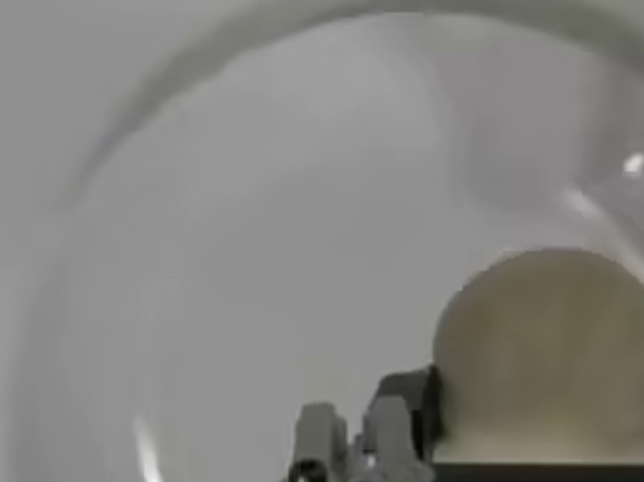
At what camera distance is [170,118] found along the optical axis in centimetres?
31.7

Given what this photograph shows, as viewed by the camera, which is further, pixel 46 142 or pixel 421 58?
pixel 46 142

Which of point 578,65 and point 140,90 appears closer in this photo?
point 578,65

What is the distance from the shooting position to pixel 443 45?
0.305 meters

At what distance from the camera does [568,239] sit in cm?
32.3

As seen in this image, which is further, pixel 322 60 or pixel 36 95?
pixel 36 95

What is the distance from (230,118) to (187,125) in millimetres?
15

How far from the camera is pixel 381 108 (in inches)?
12.45

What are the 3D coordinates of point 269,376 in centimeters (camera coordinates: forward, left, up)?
(34.5, 1.9, -5.4)

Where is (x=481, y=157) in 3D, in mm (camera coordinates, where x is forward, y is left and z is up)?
(320, -63, 33)

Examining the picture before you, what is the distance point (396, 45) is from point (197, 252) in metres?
0.112

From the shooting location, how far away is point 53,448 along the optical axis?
1.158 feet

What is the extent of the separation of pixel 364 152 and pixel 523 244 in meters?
0.075

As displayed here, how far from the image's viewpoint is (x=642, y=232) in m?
0.317

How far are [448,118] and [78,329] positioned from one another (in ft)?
0.536

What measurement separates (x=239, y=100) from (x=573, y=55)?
12.7 centimetres

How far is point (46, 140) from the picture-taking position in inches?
13.60

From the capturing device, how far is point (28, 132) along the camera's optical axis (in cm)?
34.6

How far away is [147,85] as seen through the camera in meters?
0.339

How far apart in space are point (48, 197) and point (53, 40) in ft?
0.199

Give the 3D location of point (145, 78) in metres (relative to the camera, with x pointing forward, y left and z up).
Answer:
(0.339, 0.067, 0.064)
